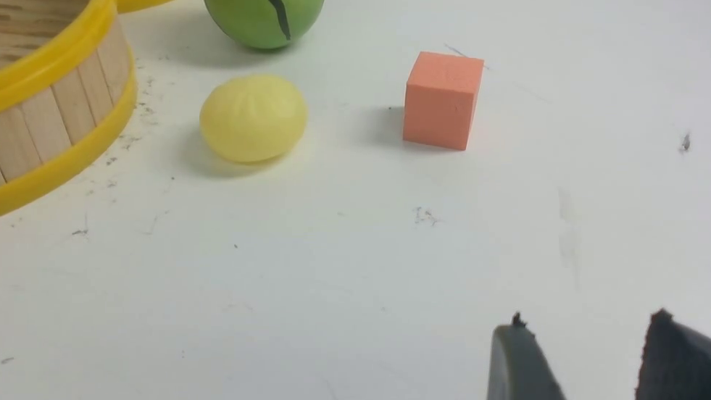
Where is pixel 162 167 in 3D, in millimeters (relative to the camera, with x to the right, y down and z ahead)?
(-99, -17, 336)

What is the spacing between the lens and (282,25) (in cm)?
39.3

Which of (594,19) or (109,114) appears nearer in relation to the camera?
(109,114)

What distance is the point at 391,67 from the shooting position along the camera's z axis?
0.41 m

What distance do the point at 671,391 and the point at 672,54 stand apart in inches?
14.20

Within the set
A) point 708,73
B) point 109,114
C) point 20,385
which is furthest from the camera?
point 708,73

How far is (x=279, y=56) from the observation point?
0.42 metres

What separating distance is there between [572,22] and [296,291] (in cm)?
28.6

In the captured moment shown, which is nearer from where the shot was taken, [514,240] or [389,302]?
[389,302]

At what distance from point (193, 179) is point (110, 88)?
0.226ft

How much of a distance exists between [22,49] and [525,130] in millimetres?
284

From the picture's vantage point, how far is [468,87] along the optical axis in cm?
32.4

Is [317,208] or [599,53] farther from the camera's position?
[599,53]

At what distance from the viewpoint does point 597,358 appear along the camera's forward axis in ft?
0.81

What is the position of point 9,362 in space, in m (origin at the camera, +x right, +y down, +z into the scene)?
(-0.133, 0.062, 0.247)

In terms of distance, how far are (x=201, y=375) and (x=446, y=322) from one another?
0.10 m

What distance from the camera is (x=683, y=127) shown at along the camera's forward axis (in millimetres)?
356

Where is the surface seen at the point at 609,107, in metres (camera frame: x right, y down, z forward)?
(0.140, -0.051, 0.371)

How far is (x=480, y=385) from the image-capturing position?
0.24 metres

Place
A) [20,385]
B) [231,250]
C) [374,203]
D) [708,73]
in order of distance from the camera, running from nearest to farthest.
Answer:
[20,385] → [231,250] → [374,203] → [708,73]

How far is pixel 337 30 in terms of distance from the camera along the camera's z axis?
1.451 feet

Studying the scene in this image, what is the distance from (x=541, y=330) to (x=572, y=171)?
4.06 inches

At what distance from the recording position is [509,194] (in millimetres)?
318
